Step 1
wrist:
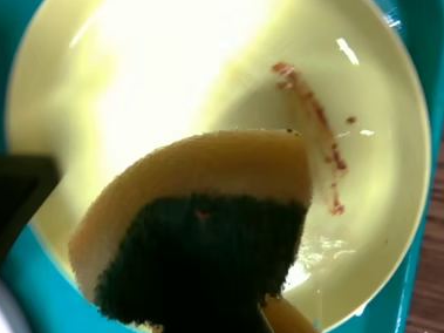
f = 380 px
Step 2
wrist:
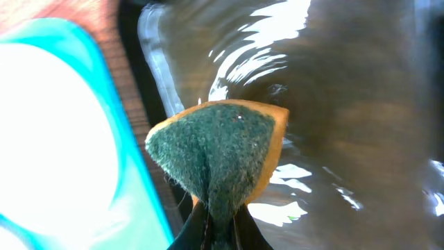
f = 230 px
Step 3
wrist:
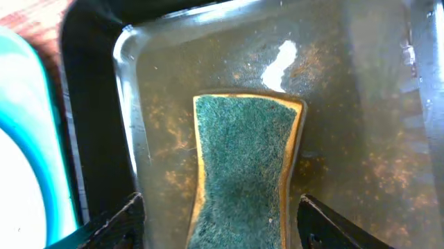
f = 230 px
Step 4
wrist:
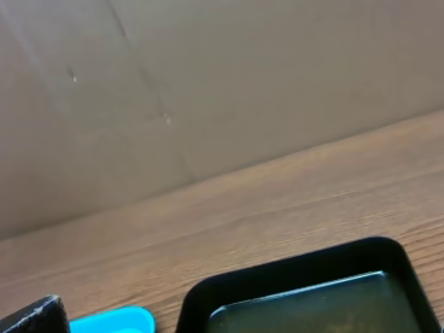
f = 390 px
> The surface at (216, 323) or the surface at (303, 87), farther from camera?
surface at (303, 87)
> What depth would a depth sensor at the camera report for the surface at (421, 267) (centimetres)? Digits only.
32.1
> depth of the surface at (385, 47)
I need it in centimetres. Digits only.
54.3
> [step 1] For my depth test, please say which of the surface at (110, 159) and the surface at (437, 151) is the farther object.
surface at (110, 159)
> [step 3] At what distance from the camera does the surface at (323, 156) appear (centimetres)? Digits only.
12.2
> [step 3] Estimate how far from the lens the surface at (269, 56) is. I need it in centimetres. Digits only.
12.6
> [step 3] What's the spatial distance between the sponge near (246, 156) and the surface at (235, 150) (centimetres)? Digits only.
0.6
